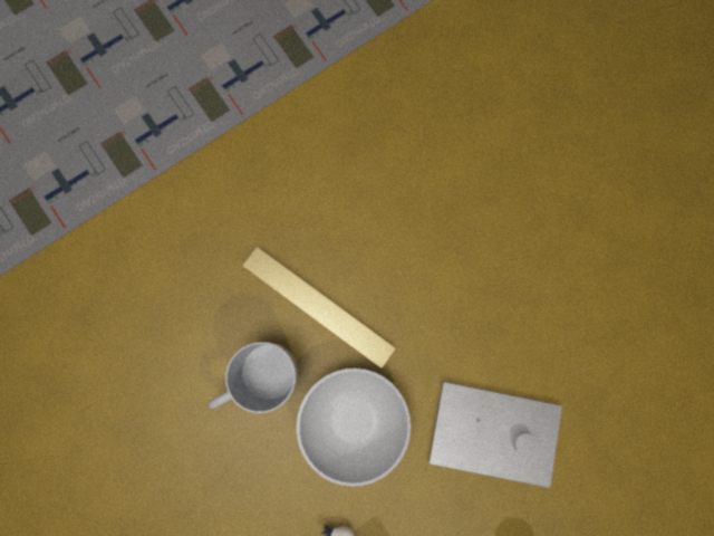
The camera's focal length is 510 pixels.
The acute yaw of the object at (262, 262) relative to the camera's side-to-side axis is 36 deg.
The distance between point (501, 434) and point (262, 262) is 14.1 inches.
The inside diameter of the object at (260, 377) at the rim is 2.8 inches.
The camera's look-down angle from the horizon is 83 deg.
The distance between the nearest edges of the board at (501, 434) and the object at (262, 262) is 2.8 inches.
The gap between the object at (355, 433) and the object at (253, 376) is 0.6 inches.
